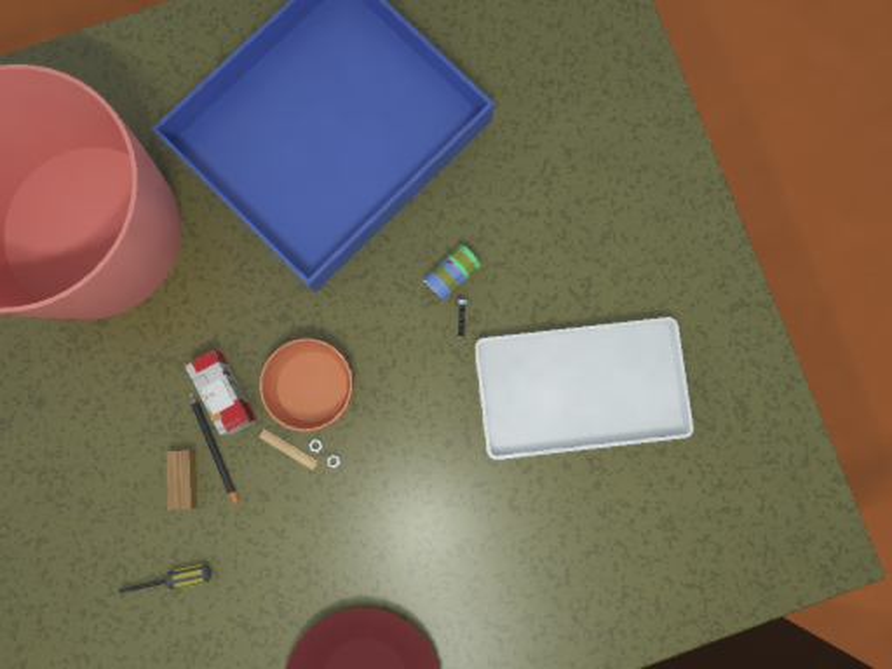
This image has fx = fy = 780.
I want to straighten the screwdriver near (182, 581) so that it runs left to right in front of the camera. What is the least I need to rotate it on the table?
12 degrees

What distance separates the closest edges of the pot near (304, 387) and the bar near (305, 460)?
0.9 in

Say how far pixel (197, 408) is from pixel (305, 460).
5.4 in

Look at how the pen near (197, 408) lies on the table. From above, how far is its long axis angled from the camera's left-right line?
66 degrees

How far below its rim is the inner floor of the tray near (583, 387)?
0.9 in

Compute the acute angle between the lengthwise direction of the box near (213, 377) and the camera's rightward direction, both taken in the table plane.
61 degrees

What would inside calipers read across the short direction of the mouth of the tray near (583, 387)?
5.0 in

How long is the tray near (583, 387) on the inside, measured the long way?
8.8 in

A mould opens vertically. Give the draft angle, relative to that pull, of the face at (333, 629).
60 degrees

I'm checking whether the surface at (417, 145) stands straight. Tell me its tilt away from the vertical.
90 degrees

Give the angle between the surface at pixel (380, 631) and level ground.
27 degrees

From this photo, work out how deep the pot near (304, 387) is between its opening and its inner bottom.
1.6 in

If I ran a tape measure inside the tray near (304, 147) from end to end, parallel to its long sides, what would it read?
11.2 in

